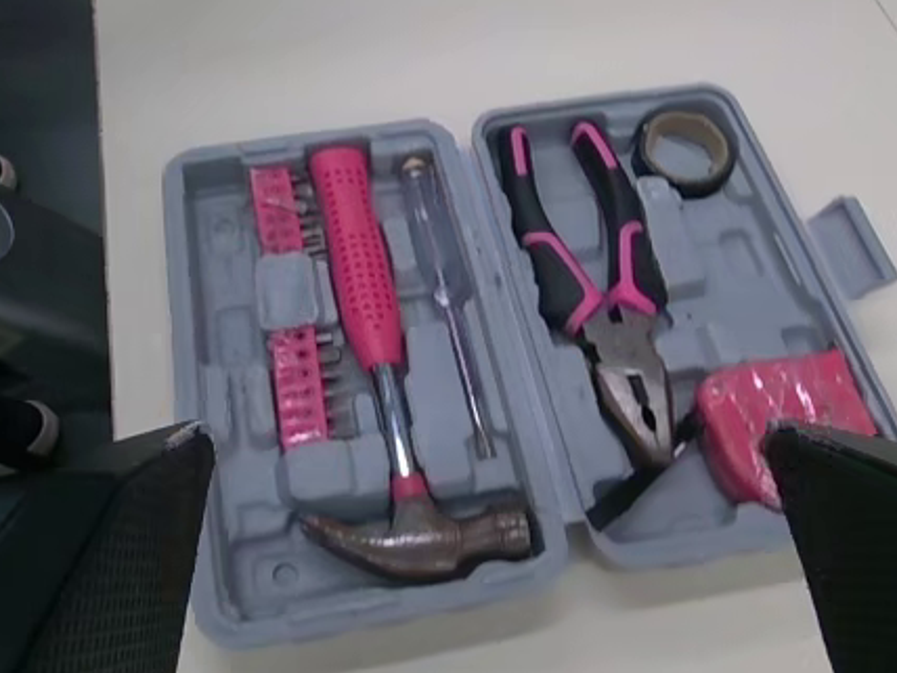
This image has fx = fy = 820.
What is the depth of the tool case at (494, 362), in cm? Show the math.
True size: about 24.9 cm
Edge pixels: (176, 403), (847, 318)
Apparent size = sqrt((847 - 176)^2 + (403 - 318)^2) = 676 px
Distance = focal length * true size / apparent size = 820 * 24.9 / 676 = 30.2 cm
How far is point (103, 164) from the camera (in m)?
0.351
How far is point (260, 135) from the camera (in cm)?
35.8
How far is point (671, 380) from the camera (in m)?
0.303
